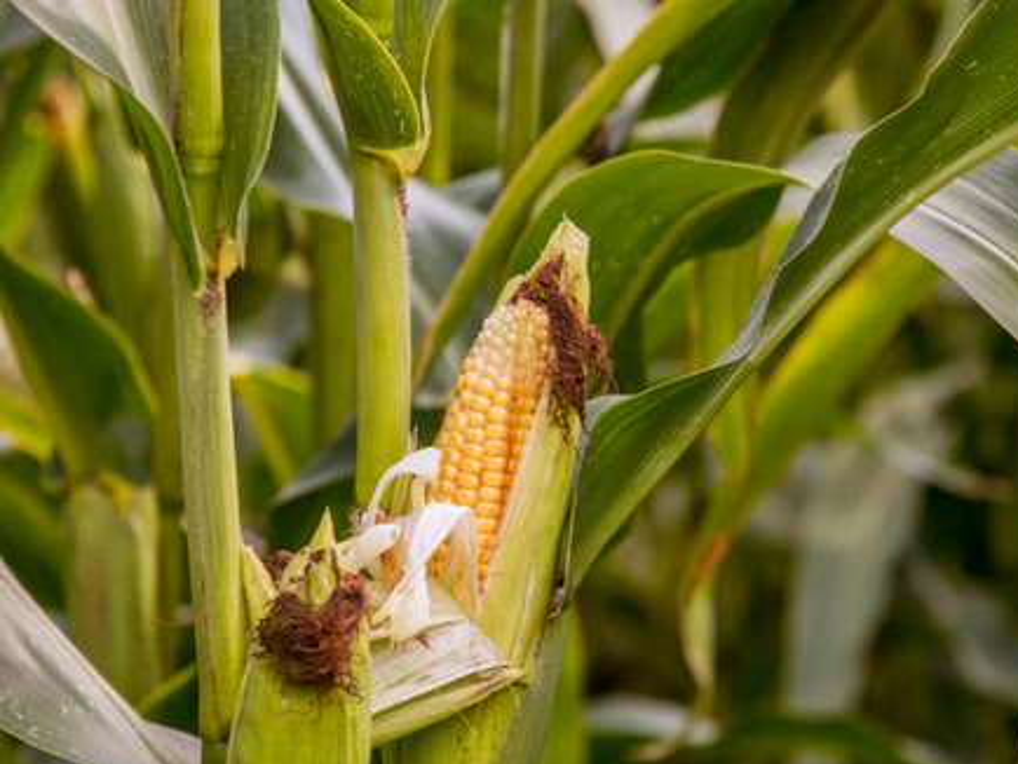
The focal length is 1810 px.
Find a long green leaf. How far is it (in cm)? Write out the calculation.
Location: (660, 226)
Opposite edges: (510, 270), (789, 176)
Apparent span = √((789 − 510)² + (270 − 176)²) = 294 px
Real span ≈ 13.6 cm
Depth = focal length × real span ÷ apparent span = 1810 × 13.6 ÷ 294 = 83.7 cm
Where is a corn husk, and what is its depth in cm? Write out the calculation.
Location: (435, 671)
Opposite edges: (371, 720), (486, 636)
Apparent span = √((486 − 371)² + (720 − 636)²) = 142 px
Real span ≈ 5.4 cm
Depth = focal length × real span ÷ apparent span = 1810 × 5.4 ÷ 142 = 68.8 cm
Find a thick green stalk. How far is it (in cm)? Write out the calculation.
Location: (381, 319)
Opposite edges: (374, 490), (378, 155)
Apparent span = √((378 − 374)² + (490 − 155)²) = 335 px
Real span ≈ 13.1 cm
Depth = focal length × real span ÷ apparent span = 1810 × 13.1 ÷ 335 = 70.8 cm
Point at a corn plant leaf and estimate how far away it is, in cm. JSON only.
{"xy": [850, 748], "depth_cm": 126.0}
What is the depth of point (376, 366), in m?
0.710
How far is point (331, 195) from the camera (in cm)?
94.8
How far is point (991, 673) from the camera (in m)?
1.582
